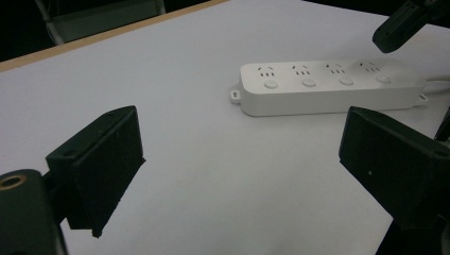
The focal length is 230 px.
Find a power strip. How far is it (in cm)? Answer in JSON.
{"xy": [330, 87], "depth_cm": 25.1}
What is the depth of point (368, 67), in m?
0.28
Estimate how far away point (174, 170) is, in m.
0.22
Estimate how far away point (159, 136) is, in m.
0.25
